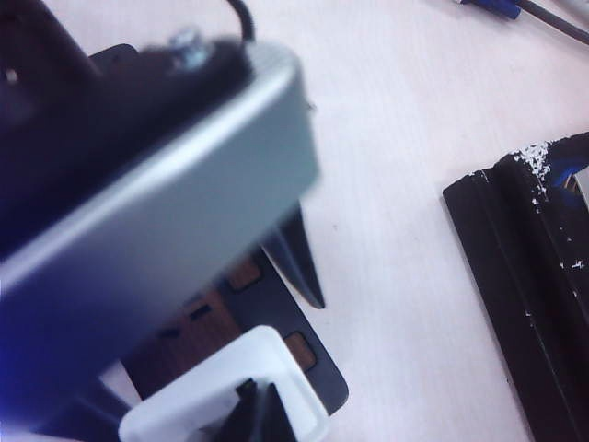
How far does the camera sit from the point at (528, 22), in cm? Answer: 24.3
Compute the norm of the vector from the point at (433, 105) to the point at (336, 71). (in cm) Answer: 5.5
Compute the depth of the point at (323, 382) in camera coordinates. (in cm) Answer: 16.4
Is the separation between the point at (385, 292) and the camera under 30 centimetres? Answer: Yes.
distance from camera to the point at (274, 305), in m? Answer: 0.164
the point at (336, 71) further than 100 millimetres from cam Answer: Yes.
